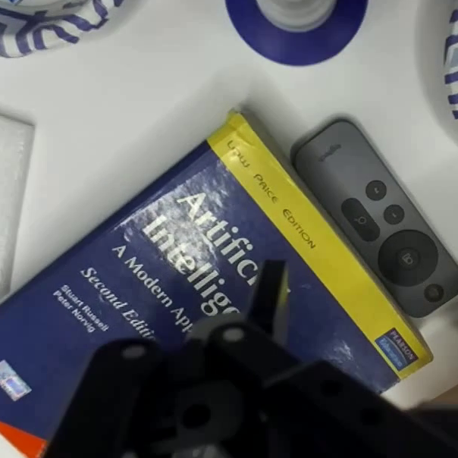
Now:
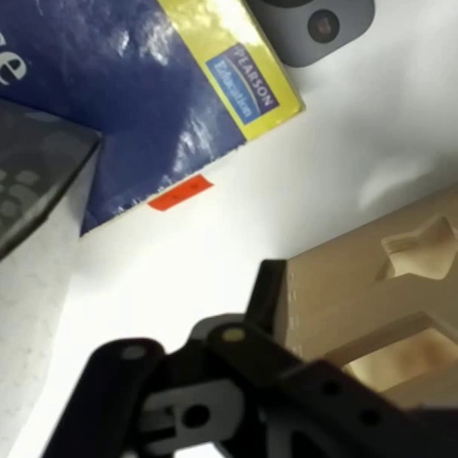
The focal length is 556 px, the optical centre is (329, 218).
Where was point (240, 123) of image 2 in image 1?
[396, 370]
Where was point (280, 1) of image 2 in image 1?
[407, 283]
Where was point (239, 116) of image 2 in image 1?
[395, 367]
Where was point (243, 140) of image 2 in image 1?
[398, 380]
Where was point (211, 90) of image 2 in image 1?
[378, 355]
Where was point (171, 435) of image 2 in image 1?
on the gripper
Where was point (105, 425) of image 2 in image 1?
on the gripper
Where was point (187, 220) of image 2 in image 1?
hidden
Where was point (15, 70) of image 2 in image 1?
hidden
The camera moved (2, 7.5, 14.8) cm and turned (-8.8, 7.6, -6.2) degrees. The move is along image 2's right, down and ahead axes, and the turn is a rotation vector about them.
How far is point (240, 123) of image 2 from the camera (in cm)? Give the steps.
Match in image 1: (396, 370)
Lens distortion: small
Corrected for the turn = (396, 370) rotated by (8.8, -7.6, 6.2) degrees = (309, 283)
Parallax in y = 283 - 123 = 160 px
Pixels from centre = 283 - 218 = 65 px
Depth = (focal length × move down - pixels from centre × move ahead) / parallax = (556 × 7.5 - 65 × 14.8) / 160 = (4170 - 962) / 160 = 3208 / 160 = 20.1 cm
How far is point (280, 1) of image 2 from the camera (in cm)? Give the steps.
Match in image 1: (407, 283)
Lens distortion: small
Corrected for the turn = (407, 283) rotated by (8.8, -7.6, 6.2) degrees = (330, 201)
Parallax in y = 201 - 1 = 200 px
Pixels from centre = 201 - 218 = -17 px
Depth = (focal length × move down - pixels from centre × move ahead) / parallax = (556 × 7.5 - (-17) × 14.8) / 200 = (4170 - (-251.6)) / 200 = 4421.6 / 200 = 22.1 cm
